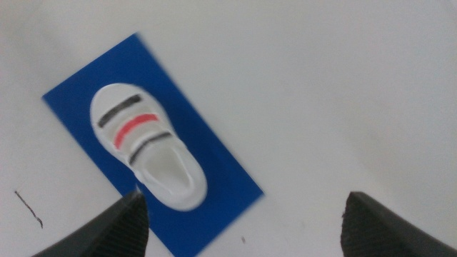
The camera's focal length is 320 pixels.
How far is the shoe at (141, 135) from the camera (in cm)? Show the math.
Actual size ≈ 13.4 cm
Endpoints: (98, 91), (204, 198)
Size in the image = sqrt((204 - 98)^2 + (198 - 91)^2) = 151 px
Depth = focal length * actual size / size in the image = 320 * 13.4 / 151 = 28.4 cm
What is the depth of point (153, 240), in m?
0.291
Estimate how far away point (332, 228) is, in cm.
32.1
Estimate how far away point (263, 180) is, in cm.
31.5
